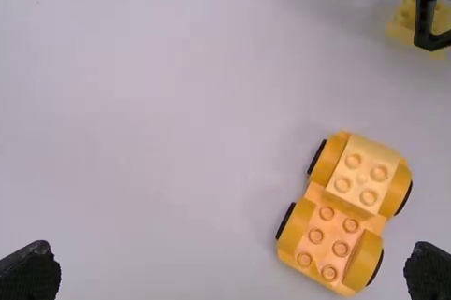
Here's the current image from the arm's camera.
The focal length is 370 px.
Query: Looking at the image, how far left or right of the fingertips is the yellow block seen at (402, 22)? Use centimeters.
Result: right by 13.5
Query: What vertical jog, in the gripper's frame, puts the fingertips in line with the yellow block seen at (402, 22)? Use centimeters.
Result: up by 2.4
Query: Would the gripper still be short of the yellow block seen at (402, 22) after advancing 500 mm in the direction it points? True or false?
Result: False
